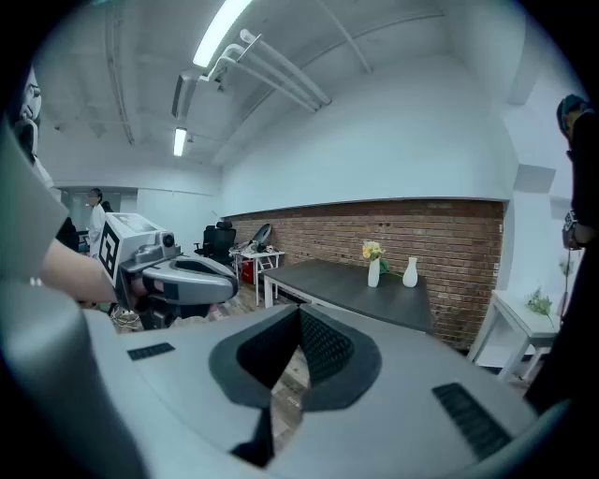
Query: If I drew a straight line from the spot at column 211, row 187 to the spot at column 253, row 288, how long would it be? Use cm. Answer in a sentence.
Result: The vector from the spot at column 211, row 187 to the spot at column 253, row 288 has a length of 364.6 cm.
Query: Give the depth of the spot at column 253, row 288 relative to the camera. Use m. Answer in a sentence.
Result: From where the picture was taken, the spot at column 253, row 288 is about 2.469 m away.
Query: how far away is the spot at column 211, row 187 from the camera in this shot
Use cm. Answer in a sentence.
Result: Measured from the camera, the spot at column 211, row 187 is 404.3 cm away.
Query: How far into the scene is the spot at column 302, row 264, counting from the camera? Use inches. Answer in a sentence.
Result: The spot at column 302, row 264 sits 59.6 in from the camera.
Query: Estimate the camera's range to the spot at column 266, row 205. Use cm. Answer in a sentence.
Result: From the viewpoint of this photo, the spot at column 266, row 205 is 233.5 cm away.
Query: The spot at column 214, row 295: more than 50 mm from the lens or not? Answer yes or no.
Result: Yes.
